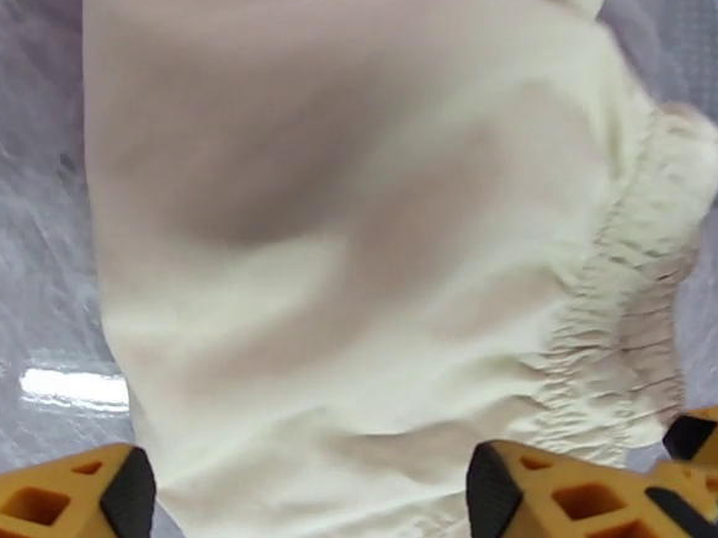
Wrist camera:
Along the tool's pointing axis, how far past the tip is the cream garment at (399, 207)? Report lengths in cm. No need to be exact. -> The cream garment at (399, 207) is 7 centimetres ahead.
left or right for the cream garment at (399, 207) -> Right, that's it.
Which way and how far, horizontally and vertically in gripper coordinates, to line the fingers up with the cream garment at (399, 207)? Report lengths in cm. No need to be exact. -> Go 2 centimetres to the right and 2 centimetres up.
